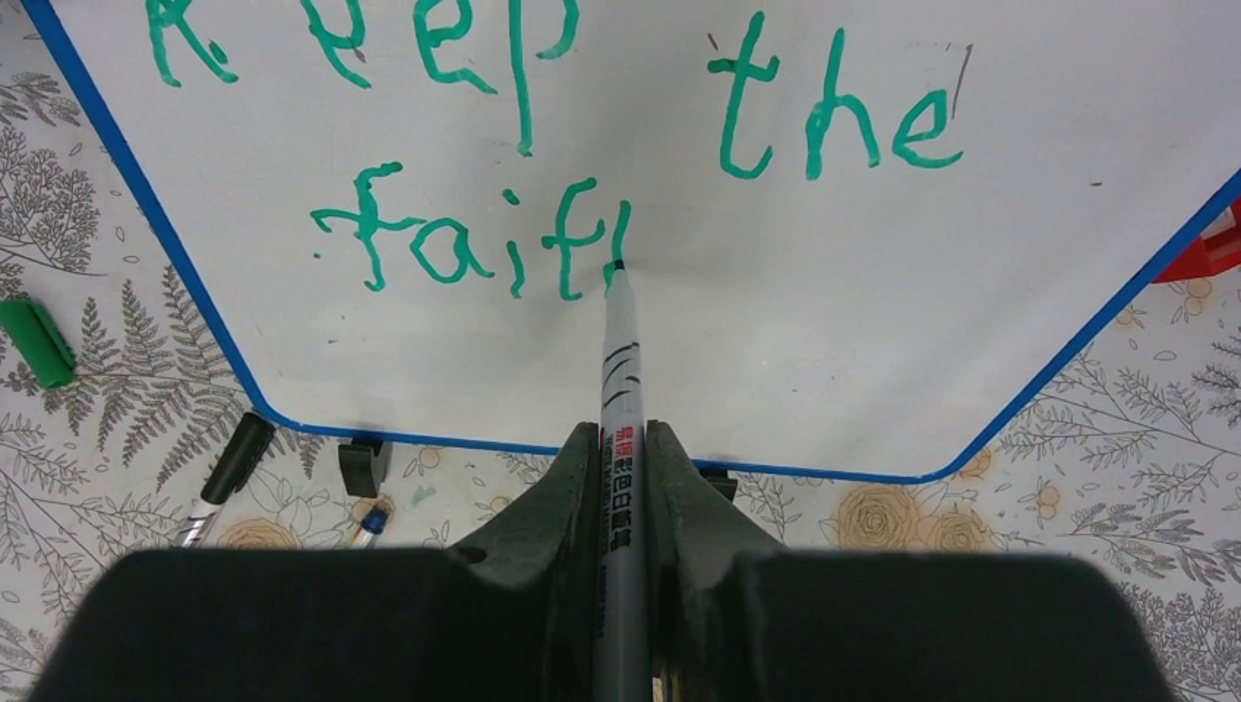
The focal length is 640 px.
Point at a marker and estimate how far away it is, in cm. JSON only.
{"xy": [252, 435], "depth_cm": 27.7}
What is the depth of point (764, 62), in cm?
14.6
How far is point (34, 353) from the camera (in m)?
0.270
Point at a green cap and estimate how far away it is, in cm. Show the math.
Location: (28, 325)
Endpoints: (10, 300), (67, 383)
Size in the image = sqrt((67 - 10)**2 + (383 - 300)**2) = 101 px
True size ~ 4.2 cm
Distance = focal length * true size / size in the image = 640 * 4.2 / 101 = 26.6 cm
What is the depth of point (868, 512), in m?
0.305
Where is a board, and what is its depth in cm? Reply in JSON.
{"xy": [890, 182], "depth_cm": 16.9}
